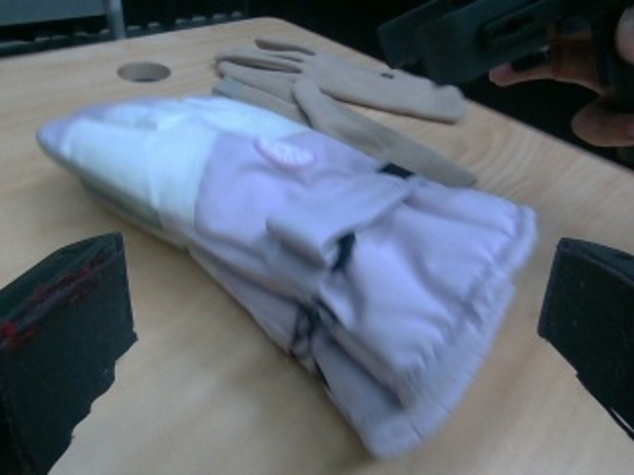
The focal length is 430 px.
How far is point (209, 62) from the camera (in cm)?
44.5
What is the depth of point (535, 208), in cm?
31.5
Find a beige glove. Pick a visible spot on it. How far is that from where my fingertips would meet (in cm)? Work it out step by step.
Where the fingertips would meet: at (331, 266), depth: about 11.4 cm
Beige glove: at (387, 90), depth: about 40.6 cm
Ahead = object depth - fingertip depth = 40.6 - 11.4 = 29.2 cm
Right of the fingertips: about 7.7 cm
Down from the fingertips: about -14.8 cm
Total distance = sqrt(ahead^2 + right^2 + down^2) = sqrt(29.2^2 + 7.7^2 + (-14.8)^2) = 33.6 cm
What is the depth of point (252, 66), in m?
0.421
